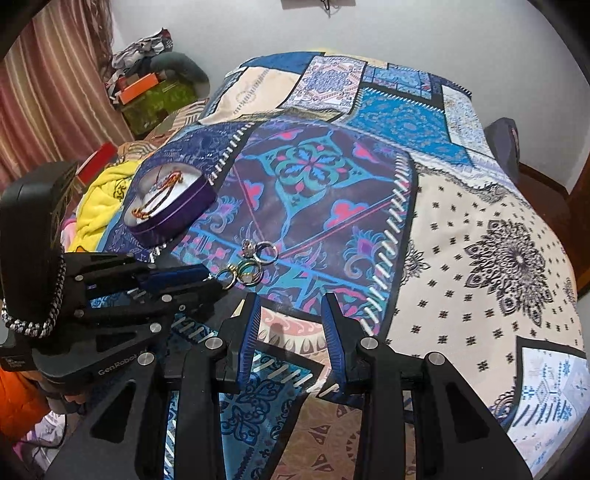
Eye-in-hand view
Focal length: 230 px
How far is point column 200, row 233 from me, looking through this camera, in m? 0.207 m, roughly.
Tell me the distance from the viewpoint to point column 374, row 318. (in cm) Around 15.0 cm.
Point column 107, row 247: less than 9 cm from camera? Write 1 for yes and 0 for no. 0
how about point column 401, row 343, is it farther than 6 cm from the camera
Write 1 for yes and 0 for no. 1
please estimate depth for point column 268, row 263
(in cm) Point column 268, row 263 sits about 18.8 cm away.
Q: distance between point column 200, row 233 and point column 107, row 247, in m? 0.154 m or so.
